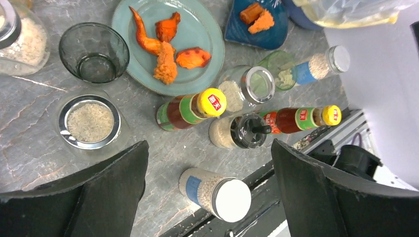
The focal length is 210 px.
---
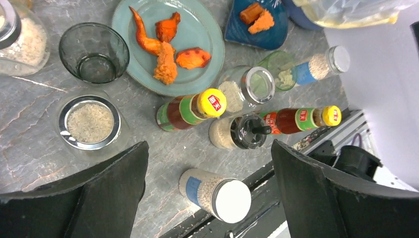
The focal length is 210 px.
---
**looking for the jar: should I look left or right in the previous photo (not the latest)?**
left

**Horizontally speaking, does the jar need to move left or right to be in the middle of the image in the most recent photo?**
right

